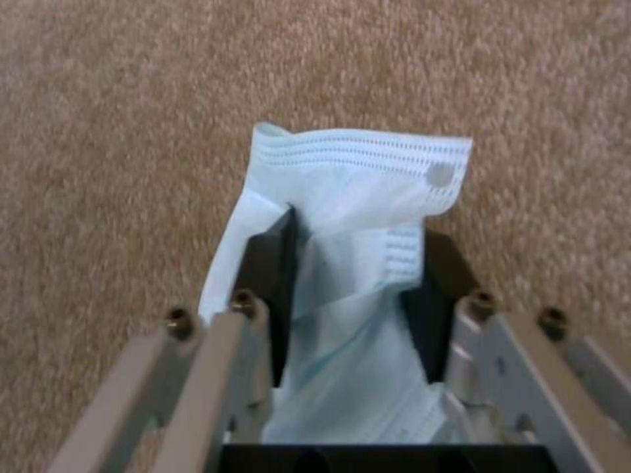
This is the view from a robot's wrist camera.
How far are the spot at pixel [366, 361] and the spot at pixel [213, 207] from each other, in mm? 92 mm
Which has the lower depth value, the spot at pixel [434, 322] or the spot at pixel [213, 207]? the spot at pixel [434, 322]
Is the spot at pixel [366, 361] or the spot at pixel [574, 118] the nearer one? the spot at pixel [366, 361]
